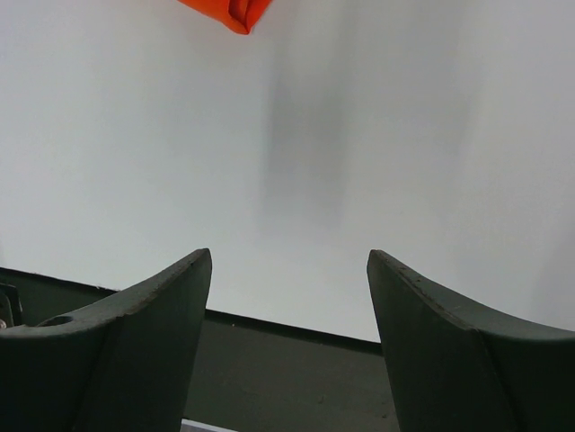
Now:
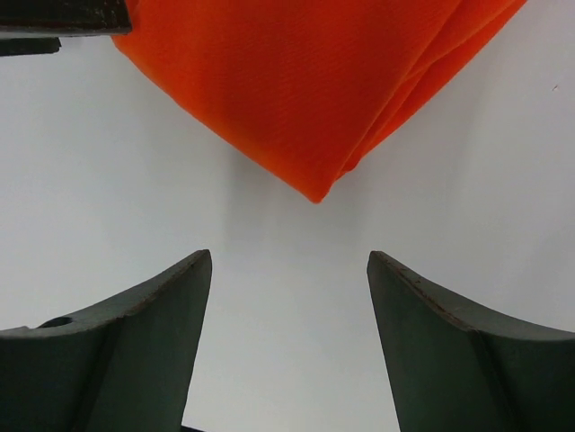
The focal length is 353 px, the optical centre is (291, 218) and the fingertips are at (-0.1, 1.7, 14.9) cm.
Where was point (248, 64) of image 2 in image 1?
out of view
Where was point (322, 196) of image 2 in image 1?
[244, 27]
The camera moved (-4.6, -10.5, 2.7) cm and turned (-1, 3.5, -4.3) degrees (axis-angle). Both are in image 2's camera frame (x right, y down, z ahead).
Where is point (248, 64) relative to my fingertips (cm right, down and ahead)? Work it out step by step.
Same point in image 1: out of view, so can't triangulate
Depth by eye ~ 14.7 cm
Right of the camera = (x - centre x) * depth / focal length = (248 - 291) * 14.7 / 353 = -1.8 cm
Down from the camera = (y - centre y) * depth / focal length = (64 - 218) * 14.7 / 353 = -6.4 cm
Offset = (right, down, depth) - fingertips = (-1.8, -6.4, 14.7) - (-0.1, 1.7, 14.9) = (-1.7, -8.1, -0.2) cm
Would the fingertips close on that exact spot? no
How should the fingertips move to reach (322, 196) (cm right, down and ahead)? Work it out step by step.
Same point in image 1: (244, 27)
Lens distortion: small
Corrected for the turn = (244, 27) rotated by (1, -3.5, 4.3) degrees = (236, 13)
Parallax in y = 13 - 196 = -183 px
Pixels from centre = 13 - 218 = -205 px
Depth = (focal length * move down - pixels from centre * move ahead) / parallax = (353 * (-10.5) - (-205) * 2.7) / (-183) = (-3706.5 - (-553.5)) / (-183) = -3153 / (-183) = 17.2 cm
Right of the camera = (x - centre x) * depth / focal length = (322 - 291) * 17.2 / 353 = 1.5 cm
Down from the camera = (y - centre y) * depth / focal length = (196 - 218) * 17.2 / 353 = -1.1 cm
Offset = (right, down, depth) - fingertips = (1.5, -1.1, 17.2) - (-0.1, 1.7, 14.9) = (1.6, -2.8, 2.3) cm
Would the fingertips close on that exact spot? no
